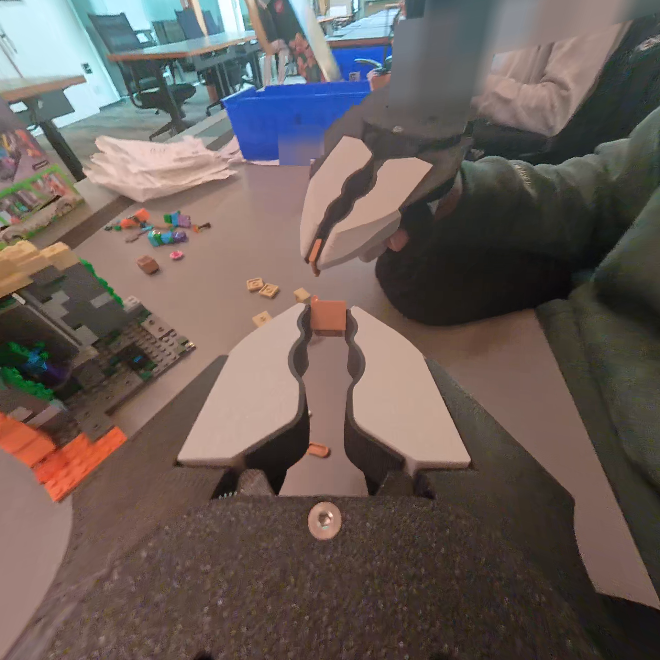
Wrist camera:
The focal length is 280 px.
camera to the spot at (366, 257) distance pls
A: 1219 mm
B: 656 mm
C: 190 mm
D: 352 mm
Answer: C
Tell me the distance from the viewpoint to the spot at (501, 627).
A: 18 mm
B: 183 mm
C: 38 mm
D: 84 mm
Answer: C
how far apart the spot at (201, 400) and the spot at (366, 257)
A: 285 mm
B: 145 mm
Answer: B
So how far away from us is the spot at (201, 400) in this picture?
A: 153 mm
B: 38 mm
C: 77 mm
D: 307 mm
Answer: C
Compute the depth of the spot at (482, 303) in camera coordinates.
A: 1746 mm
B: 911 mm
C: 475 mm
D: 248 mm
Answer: D
